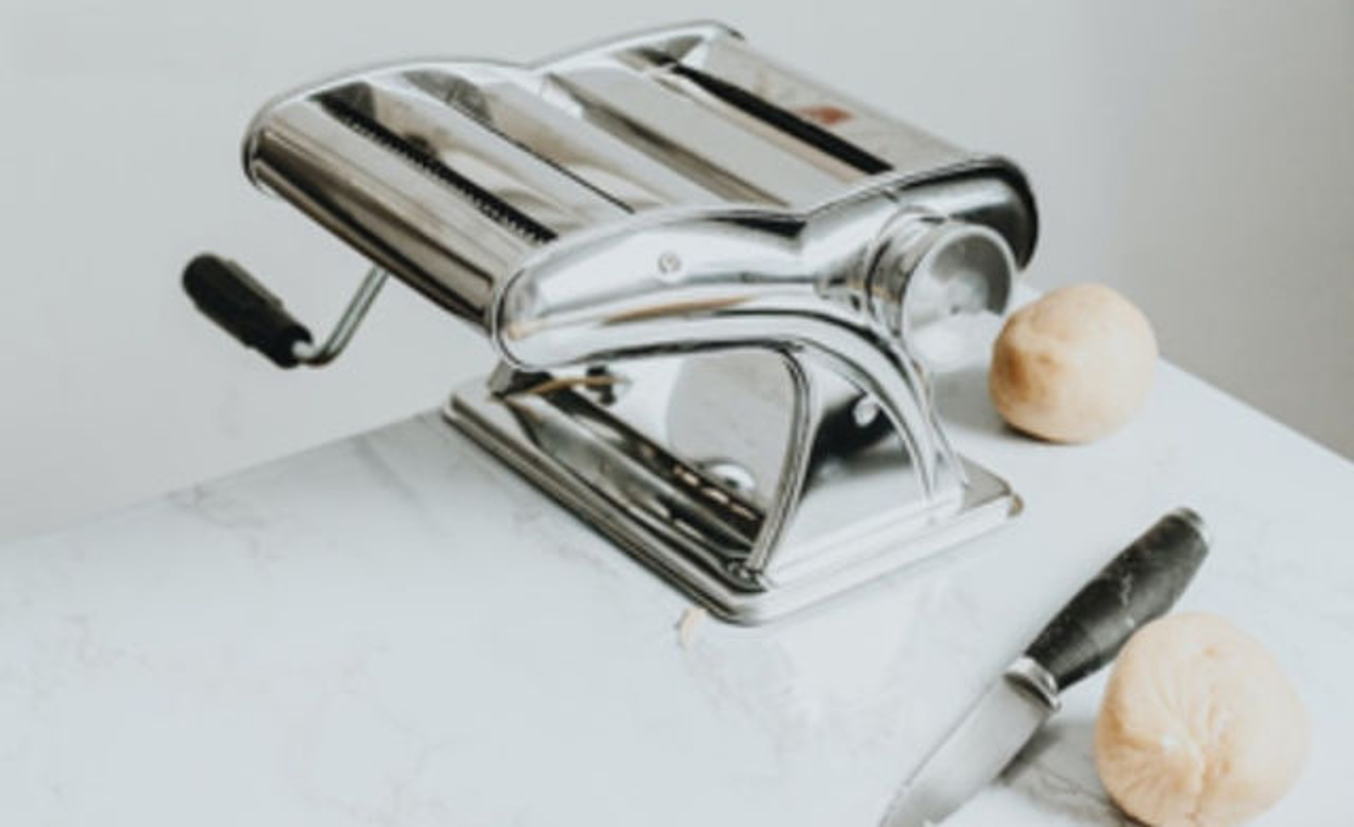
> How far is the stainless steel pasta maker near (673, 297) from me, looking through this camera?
Somewhere near 88.9 cm.
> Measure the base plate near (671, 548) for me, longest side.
Probably 19.0 cm.
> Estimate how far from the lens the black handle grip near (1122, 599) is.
Estimated at 94.3 cm.
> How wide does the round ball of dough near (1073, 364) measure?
The round ball of dough near (1073, 364): about 6.0 cm.
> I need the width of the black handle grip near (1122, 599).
I'd put it at 2.2 cm.
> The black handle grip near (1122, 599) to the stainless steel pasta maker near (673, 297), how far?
About 18.0 cm apart.
